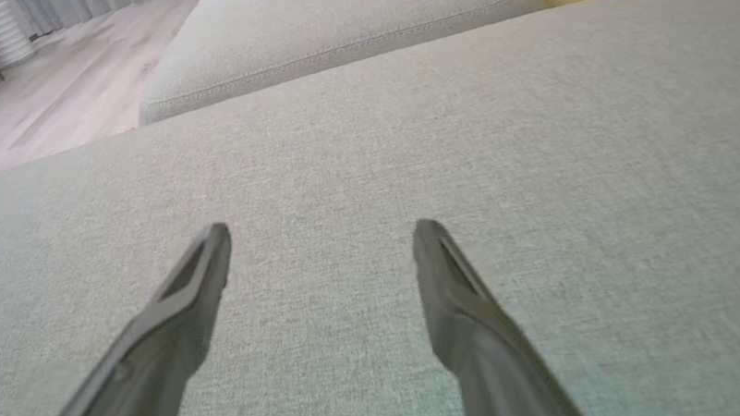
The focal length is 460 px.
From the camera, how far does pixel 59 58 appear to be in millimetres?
2463

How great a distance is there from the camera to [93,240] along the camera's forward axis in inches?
9.82

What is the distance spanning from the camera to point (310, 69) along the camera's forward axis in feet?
1.833

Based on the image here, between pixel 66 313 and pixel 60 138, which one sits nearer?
pixel 66 313

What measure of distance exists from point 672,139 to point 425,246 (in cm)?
18.2

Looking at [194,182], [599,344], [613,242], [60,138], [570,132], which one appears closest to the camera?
[599,344]

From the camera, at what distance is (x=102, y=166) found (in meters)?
0.333

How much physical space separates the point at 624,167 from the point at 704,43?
14.0 cm

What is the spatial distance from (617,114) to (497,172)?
0.073 metres

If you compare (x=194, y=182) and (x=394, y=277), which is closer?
(x=394, y=277)

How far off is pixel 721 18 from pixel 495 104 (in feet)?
0.553

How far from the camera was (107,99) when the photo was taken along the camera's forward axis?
167.5 centimetres

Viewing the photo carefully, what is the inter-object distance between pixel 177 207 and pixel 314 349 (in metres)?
0.135

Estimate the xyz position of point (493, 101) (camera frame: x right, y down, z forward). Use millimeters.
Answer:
(72, -63, 277)

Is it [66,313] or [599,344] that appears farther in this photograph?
[66,313]

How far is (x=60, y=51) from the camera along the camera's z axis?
2.633 meters

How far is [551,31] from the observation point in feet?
1.141

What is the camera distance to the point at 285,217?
0.228 metres

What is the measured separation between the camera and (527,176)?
0.722 feet

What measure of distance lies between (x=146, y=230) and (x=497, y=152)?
0.635 ft

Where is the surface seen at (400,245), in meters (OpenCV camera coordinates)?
(0.013, 0.016, 0.201)

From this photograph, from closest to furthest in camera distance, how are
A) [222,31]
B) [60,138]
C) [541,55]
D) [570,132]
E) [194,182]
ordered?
[570,132]
[194,182]
[541,55]
[222,31]
[60,138]

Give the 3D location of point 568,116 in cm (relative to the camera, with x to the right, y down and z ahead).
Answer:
(10.3, -4.8, 25.0)
